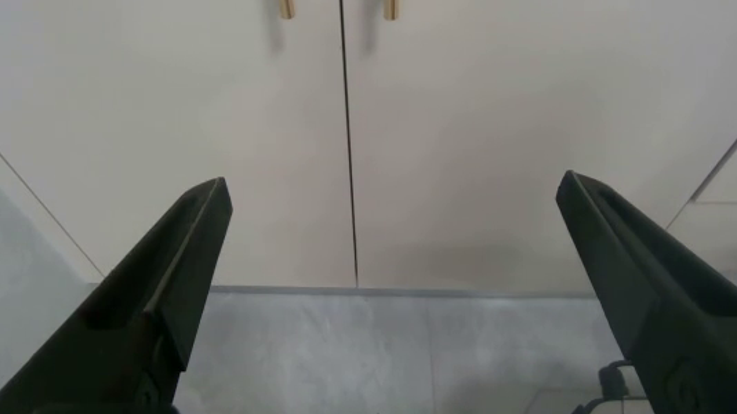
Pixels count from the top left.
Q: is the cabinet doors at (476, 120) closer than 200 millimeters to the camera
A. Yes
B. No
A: B
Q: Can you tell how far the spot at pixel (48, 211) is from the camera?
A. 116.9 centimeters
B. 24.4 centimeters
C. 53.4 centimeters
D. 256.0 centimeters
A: C
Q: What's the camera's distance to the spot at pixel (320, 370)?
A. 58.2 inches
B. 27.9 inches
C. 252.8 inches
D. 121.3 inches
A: B
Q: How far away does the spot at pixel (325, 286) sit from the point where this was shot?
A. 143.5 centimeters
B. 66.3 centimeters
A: B
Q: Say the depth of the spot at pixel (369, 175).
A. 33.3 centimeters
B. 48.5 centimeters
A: B
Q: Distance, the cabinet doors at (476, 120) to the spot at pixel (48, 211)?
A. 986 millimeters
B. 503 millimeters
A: B
